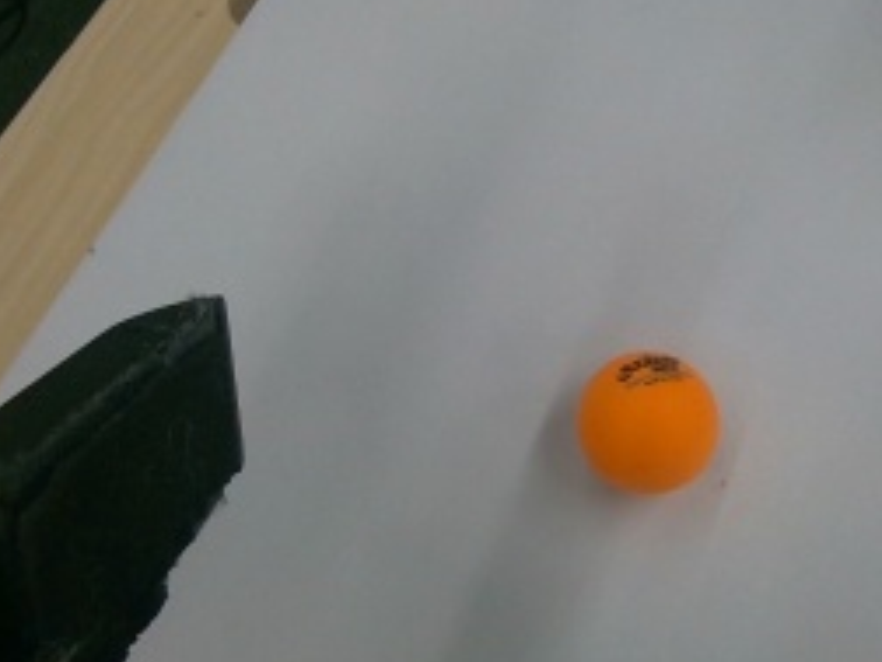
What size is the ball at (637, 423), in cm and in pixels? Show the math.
Real size ≈ 4.0 cm
Opposite edges: (575, 423), (719, 423)
Size in pixels = 719 − 575 = 144 px
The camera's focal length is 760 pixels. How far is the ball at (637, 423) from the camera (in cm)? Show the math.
Depth = focal length × real size ÷ size in pixels = 760 × 4.0 ÷ 144 = 21.1 cm
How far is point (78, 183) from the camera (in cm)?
33.5
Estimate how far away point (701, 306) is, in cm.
25.8
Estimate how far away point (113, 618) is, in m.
0.07
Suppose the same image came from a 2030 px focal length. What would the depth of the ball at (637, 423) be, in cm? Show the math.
Depth = focal length × real size ÷ size in pixels = 2030 × 4.0 ÷ 144 = 56.4 cm
